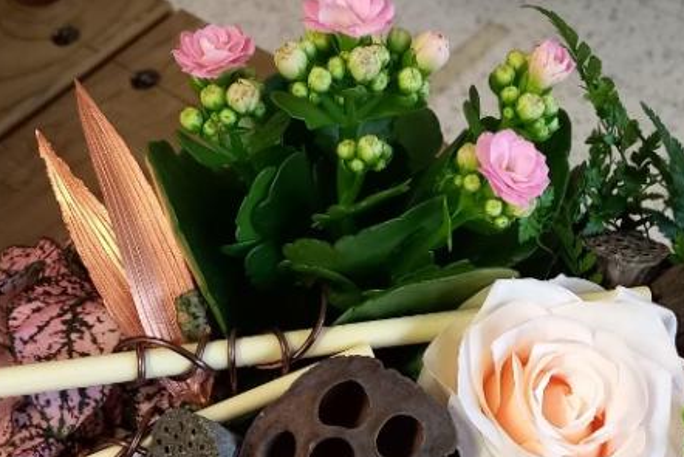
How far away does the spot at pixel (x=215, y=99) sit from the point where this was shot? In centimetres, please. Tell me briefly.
Maybe 66 cm.
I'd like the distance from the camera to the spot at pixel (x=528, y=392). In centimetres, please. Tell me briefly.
About 63 cm.
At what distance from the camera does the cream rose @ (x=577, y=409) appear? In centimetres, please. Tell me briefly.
Looks like 63 cm.
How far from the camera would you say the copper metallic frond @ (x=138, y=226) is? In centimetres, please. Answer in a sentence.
It's about 67 cm away.
